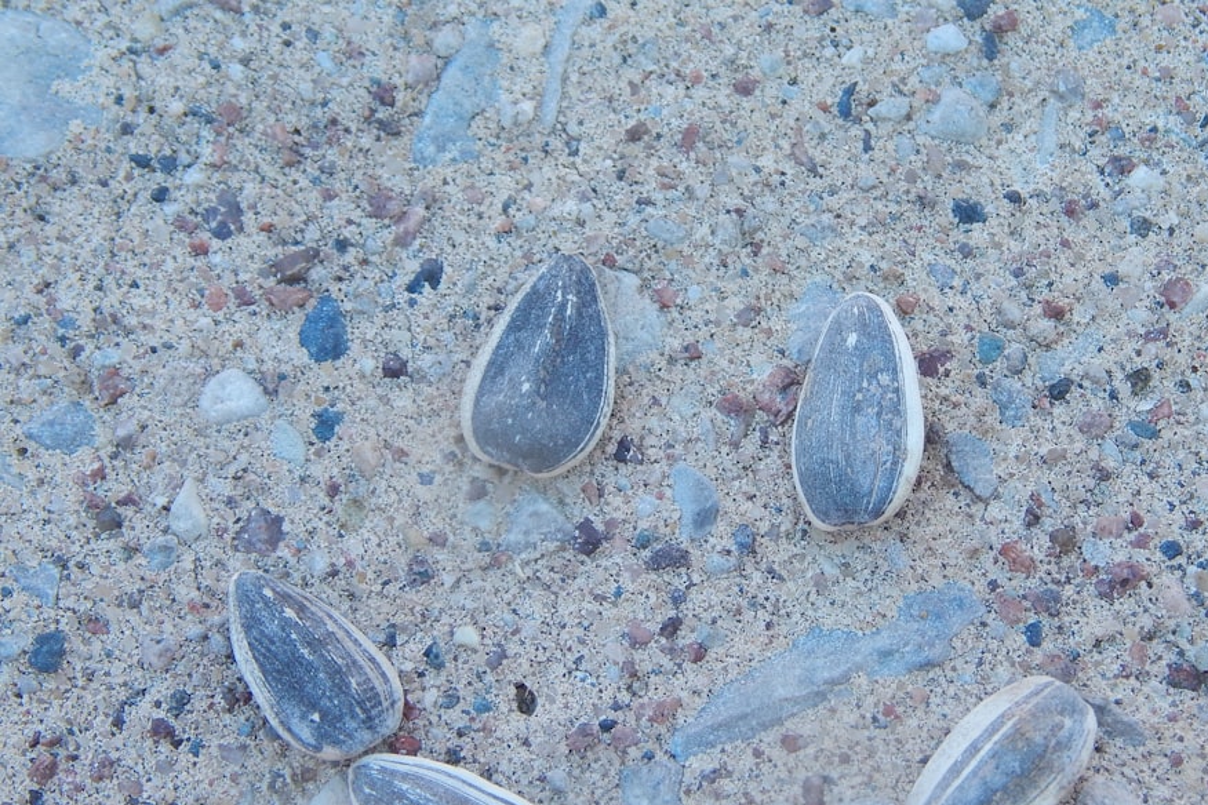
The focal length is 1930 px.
How much does the pebble at (828, 667) measure along its longest side? Round it. 0.02 m.
